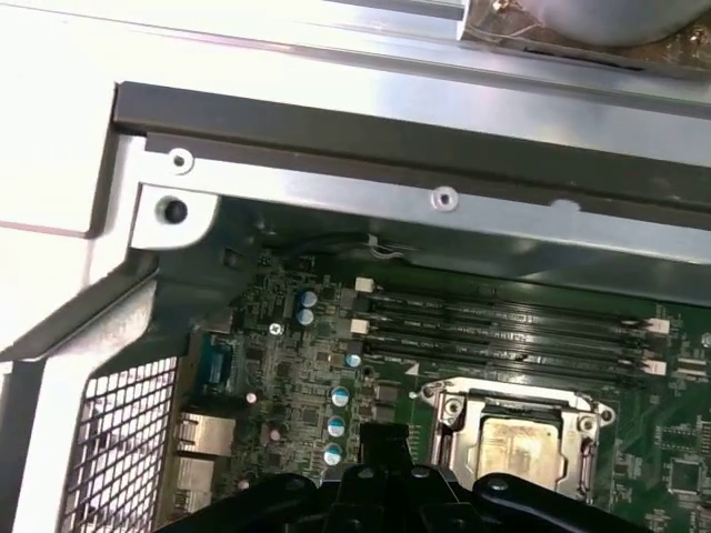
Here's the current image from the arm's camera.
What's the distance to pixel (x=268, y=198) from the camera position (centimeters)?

8.2 centimeters

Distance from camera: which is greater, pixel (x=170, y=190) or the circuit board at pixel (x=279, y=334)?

The circuit board at pixel (x=279, y=334)

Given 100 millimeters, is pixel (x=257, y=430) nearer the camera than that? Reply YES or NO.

NO

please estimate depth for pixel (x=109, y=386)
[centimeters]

13.5 centimeters

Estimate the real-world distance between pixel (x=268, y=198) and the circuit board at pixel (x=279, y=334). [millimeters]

152 millimeters

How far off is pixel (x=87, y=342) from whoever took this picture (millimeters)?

94 millimeters

